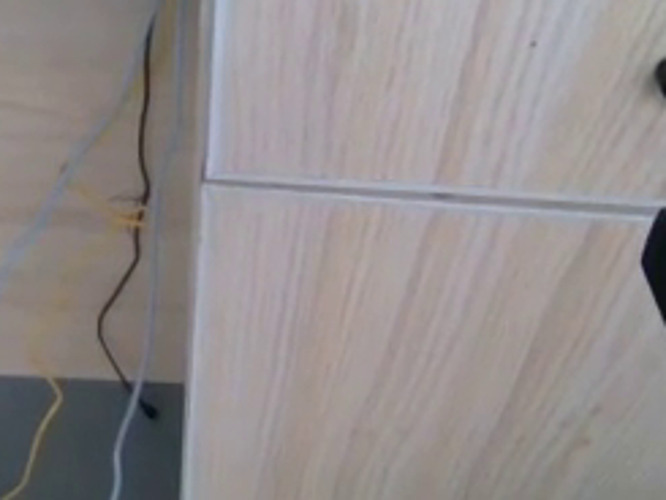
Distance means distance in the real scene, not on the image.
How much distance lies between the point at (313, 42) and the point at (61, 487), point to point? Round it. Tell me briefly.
Around 1.01m, point to point.
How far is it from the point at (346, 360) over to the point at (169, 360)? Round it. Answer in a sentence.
They're about 0.86m apart.
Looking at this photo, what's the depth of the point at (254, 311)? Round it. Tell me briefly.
Estimated at 0.42m.
